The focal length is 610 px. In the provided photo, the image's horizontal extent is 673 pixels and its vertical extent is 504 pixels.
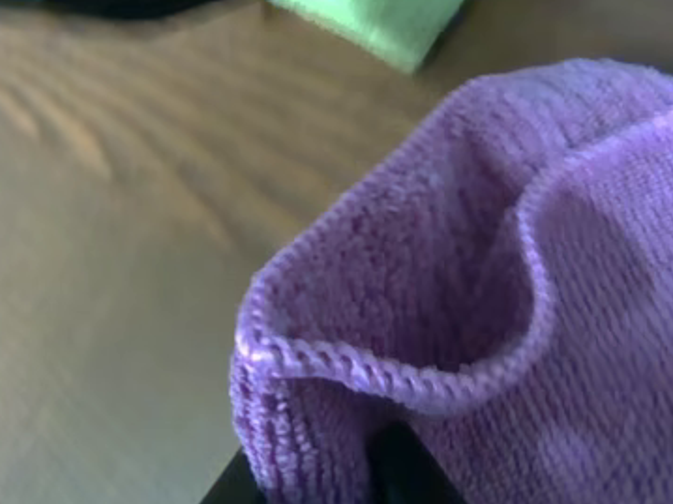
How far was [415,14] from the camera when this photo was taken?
0.18 metres

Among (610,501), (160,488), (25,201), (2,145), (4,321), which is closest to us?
(610,501)

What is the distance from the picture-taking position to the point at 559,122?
151 mm

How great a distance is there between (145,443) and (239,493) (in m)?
0.14

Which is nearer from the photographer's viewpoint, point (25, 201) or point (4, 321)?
point (4, 321)

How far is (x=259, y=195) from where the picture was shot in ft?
0.70

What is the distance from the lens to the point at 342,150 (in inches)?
8.04

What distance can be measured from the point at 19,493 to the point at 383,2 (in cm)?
20.7

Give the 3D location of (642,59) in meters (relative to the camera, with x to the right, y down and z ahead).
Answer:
(0.086, -0.055, 0.173)

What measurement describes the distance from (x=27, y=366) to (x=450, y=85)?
7.37 inches

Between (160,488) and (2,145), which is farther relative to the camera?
(2,145)

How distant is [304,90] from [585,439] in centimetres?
14.7

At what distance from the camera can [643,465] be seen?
0.426 feet

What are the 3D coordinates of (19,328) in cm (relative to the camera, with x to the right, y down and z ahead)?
(-12.7, 3.1, 23.9)

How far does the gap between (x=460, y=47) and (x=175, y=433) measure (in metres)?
0.15

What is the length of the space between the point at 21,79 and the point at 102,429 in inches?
7.57

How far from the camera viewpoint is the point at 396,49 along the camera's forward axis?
190mm

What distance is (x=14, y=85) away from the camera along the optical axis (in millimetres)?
300

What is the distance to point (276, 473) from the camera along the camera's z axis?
2.95 inches

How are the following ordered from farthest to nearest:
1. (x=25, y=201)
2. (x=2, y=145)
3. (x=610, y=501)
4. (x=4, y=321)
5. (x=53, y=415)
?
(x=2, y=145), (x=25, y=201), (x=4, y=321), (x=53, y=415), (x=610, y=501)

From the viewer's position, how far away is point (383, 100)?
205 millimetres

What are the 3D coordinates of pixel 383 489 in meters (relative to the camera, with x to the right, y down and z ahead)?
(0.006, 0.030, 0.077)

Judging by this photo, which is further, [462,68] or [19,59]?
[19,59]
